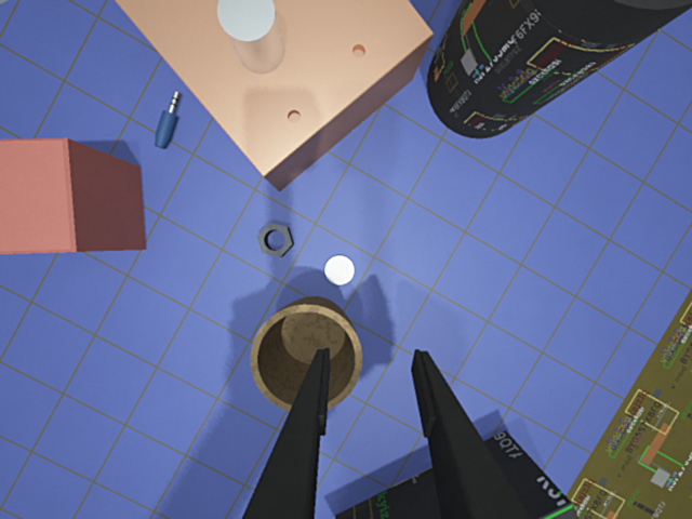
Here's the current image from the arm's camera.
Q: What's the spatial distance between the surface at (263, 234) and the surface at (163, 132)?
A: Roughly 0.085 meters
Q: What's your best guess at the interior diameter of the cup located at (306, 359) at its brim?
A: Roughly 0.048 meters
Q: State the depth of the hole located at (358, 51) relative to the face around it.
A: Roughly 0.004 meters
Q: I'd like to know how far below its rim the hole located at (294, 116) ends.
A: Roughly 0.003 meters
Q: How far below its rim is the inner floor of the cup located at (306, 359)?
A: Roughly 0.043 meters
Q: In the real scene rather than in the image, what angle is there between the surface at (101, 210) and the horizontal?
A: Roughly 90°
